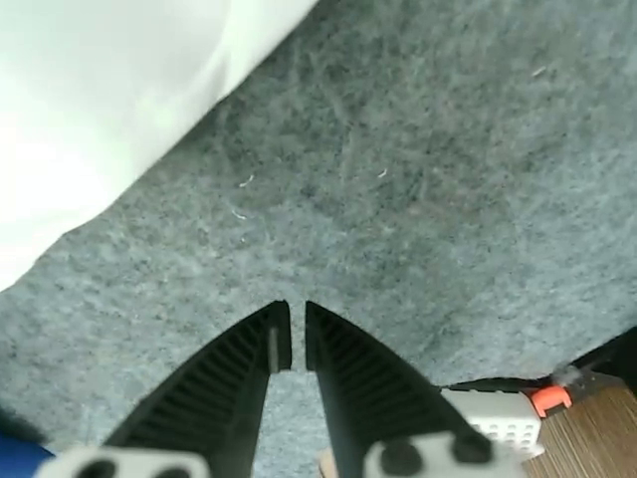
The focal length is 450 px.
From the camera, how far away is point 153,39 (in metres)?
0.091

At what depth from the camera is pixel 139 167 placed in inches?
4.29

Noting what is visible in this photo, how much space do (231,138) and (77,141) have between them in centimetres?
3.7

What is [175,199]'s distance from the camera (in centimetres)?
13.1

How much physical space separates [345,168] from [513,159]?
0.053 meters

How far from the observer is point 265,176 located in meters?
0.131

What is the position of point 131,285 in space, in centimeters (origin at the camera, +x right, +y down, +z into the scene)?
(-6.1, 1.5, 14.9)

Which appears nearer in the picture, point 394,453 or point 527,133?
point 394,453

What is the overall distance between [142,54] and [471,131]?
9.0 centimetres

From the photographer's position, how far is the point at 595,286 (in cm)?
18.8

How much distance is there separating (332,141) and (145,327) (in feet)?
0.313

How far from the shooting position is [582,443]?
0.265 meters

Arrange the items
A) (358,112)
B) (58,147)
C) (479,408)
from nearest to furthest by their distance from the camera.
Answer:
(58,147), (358,112), (479,408)

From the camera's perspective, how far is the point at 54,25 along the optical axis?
0.285 feet

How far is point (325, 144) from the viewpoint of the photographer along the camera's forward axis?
0.418 ft

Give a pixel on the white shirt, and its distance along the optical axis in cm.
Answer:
(101,81), 9.4 cm

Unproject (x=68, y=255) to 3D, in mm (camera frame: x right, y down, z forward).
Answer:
(-76, 5, 138)

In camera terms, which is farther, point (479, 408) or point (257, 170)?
point (479, 408)
